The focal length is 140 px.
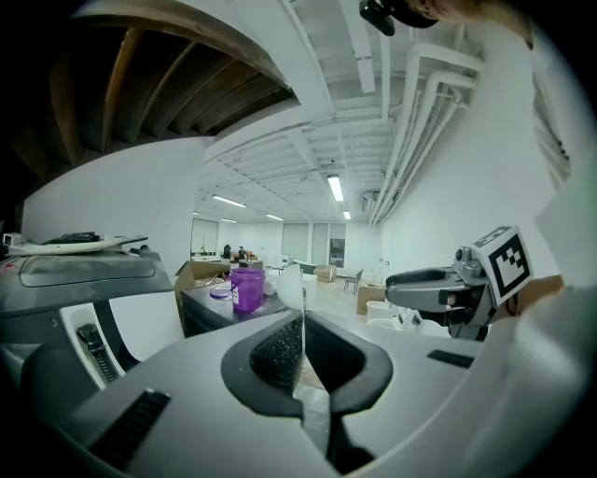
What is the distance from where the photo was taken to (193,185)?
4.713ft

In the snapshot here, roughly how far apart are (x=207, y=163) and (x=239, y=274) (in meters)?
2.526

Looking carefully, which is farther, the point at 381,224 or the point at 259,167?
the point at 381,224

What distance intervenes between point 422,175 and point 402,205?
1.105m

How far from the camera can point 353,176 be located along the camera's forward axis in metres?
2.619

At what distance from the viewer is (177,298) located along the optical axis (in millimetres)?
952

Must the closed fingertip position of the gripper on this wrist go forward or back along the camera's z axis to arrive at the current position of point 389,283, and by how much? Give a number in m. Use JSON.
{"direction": "forward", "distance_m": 0.093}

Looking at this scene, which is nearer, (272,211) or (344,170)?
(344,170)

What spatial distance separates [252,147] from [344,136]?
1387mm

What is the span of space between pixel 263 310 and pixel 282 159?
2403 millimetres

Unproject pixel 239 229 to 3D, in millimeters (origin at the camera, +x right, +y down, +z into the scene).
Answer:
(-2533, -479, 5601)

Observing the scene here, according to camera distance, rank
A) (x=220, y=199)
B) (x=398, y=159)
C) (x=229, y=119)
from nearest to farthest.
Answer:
(x=229, y=119), (x=398, y=159), (x=220, y=199)

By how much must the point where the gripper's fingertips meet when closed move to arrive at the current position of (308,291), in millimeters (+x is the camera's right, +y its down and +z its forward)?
(187, 1165, 3138)

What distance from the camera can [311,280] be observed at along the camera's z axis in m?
3.328

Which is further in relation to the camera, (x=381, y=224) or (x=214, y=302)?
(x=381, y=224)

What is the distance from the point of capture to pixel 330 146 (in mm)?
1824

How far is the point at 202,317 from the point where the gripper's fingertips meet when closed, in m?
0.683

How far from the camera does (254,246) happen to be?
5.628 m

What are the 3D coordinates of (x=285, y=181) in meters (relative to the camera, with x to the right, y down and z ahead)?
(-0.329, -1.374, 3.123)

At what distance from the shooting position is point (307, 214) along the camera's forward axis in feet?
16.804

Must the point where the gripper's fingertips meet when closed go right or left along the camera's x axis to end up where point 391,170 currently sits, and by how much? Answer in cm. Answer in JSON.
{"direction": "right", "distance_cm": 122.7}

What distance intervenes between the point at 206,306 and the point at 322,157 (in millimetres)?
2437

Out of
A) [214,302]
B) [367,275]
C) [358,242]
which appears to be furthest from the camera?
[358,242]

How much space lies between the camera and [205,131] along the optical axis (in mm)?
1228

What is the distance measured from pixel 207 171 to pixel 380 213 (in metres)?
4.506

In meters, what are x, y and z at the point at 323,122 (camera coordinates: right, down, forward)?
(0.224, -1.143, 1.124)

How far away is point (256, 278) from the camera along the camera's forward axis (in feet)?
1.851
